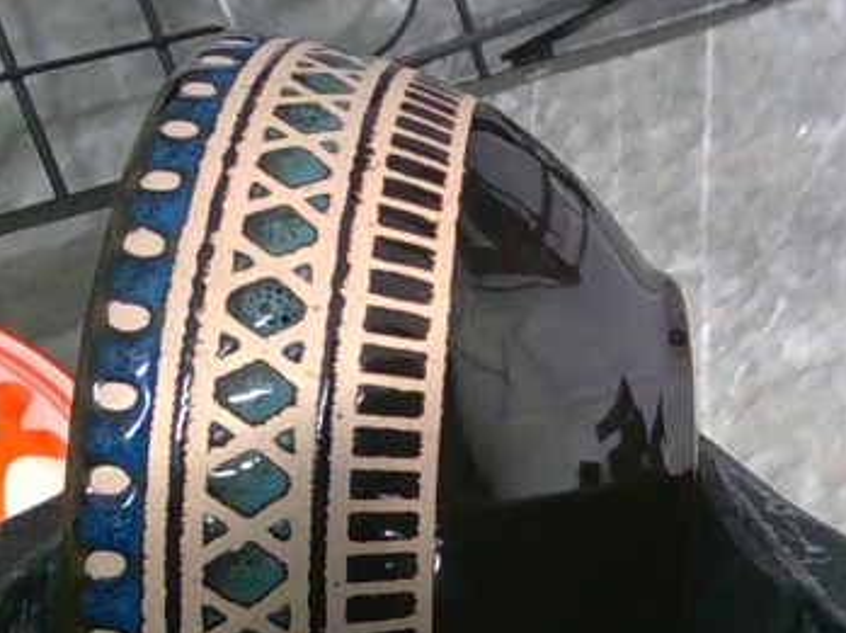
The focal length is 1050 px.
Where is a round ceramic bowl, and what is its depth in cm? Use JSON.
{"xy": [386, 435], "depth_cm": 9.5}
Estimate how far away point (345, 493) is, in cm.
9.3
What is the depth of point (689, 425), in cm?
12.2
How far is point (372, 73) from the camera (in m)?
0.12
